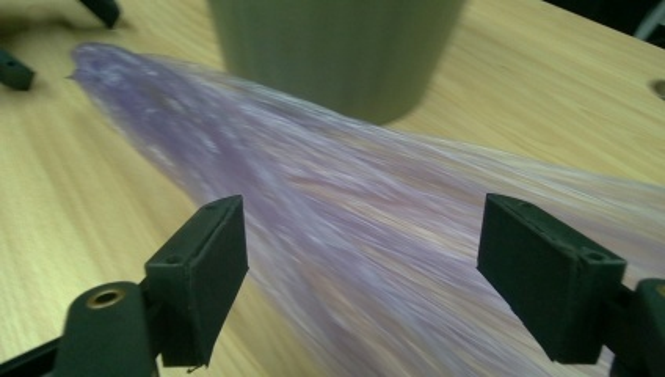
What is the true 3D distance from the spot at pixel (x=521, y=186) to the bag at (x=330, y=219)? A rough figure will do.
13 cm.
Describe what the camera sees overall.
A sheer, crinkled purple material is spread out between two black gripper fingers. Behind it stands the lower part of a greyish-green container with a rounded base. More dark objects are partly visible at the top edges of the view.
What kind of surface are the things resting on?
They are on a light, wood-look tabletop.
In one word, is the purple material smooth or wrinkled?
Wrinkled
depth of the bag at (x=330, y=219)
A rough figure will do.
18 cm.
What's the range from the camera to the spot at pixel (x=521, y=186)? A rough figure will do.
21 cm.
